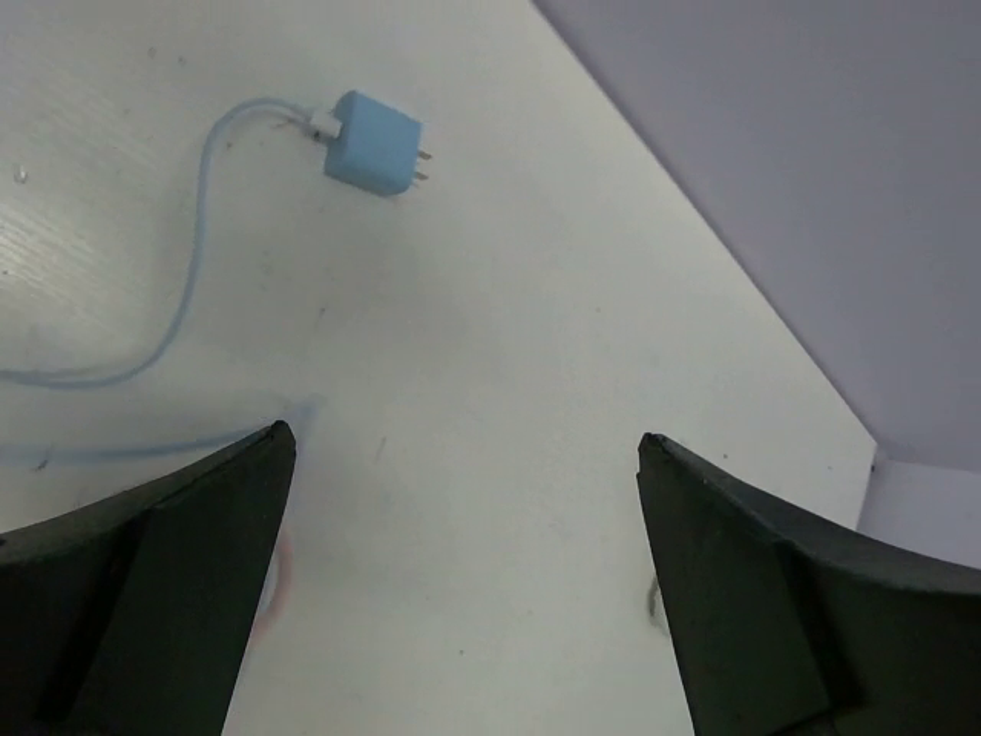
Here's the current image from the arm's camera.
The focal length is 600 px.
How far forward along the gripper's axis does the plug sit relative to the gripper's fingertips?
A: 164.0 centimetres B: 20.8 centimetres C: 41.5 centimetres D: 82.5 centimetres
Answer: B
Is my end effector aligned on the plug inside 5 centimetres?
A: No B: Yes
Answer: A
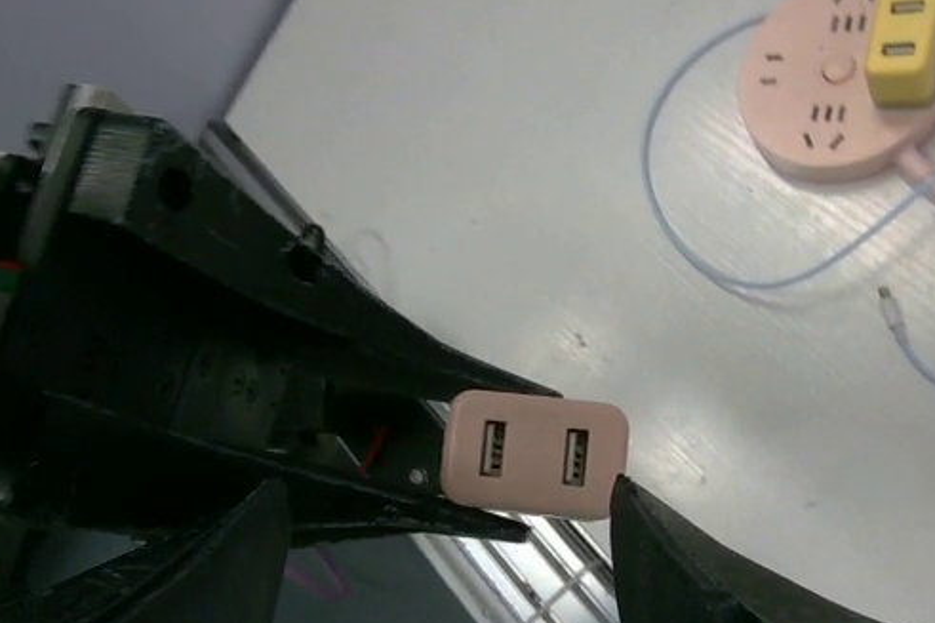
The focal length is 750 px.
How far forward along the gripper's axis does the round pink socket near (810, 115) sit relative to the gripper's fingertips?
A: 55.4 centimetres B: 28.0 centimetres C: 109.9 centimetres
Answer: B
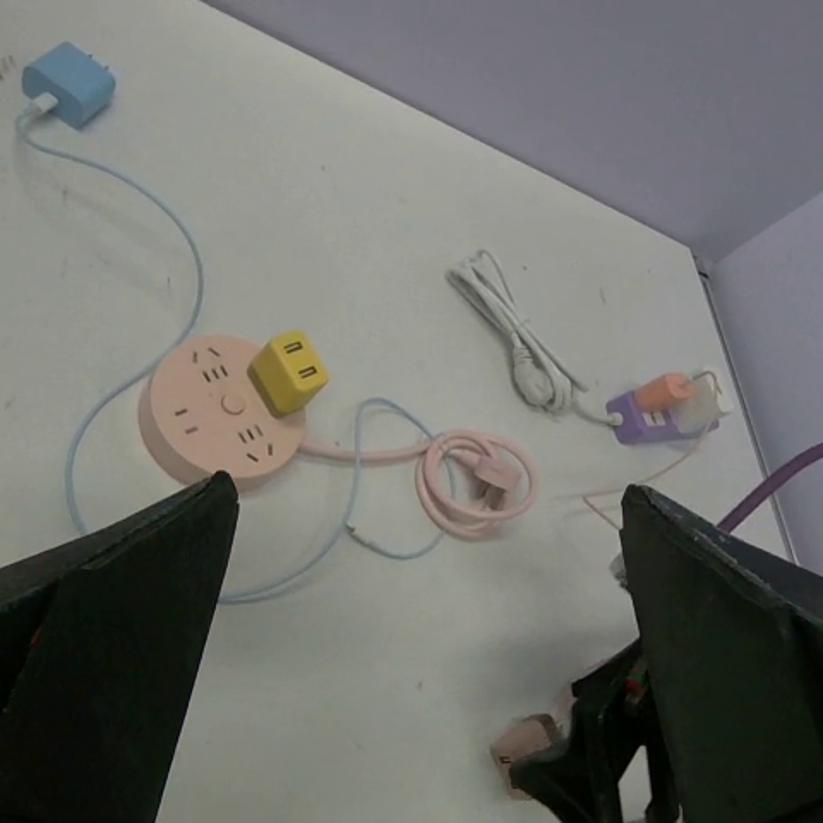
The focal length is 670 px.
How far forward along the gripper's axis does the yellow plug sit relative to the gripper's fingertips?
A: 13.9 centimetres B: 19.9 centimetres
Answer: B
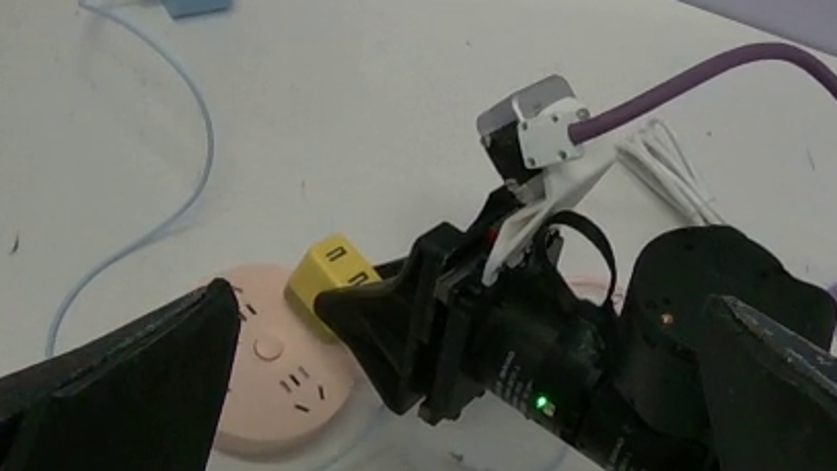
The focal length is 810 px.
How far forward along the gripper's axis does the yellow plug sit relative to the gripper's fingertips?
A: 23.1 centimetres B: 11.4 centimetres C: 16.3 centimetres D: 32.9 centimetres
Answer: C
